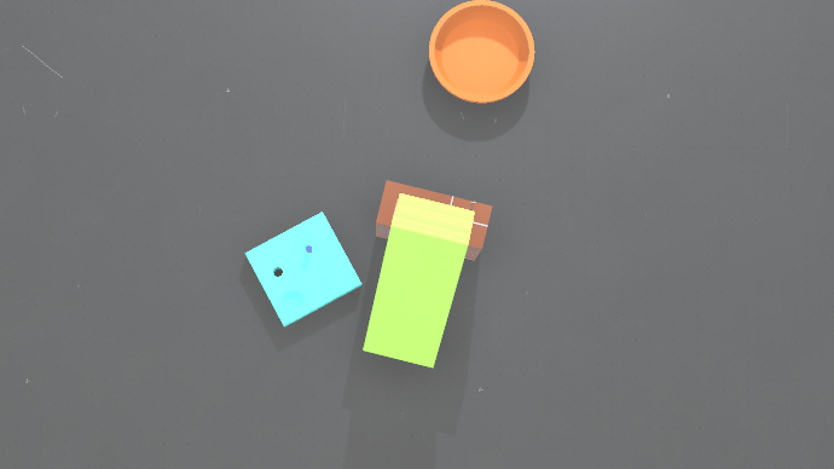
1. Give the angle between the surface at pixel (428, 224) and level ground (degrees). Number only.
42
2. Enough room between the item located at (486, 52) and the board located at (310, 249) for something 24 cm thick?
no
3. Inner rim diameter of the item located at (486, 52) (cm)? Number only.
7
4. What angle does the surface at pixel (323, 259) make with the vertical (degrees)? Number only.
90
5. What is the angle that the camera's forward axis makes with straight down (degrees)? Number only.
9
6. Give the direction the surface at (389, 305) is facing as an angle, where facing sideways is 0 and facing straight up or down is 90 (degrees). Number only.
42
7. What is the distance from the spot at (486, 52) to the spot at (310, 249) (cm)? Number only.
21
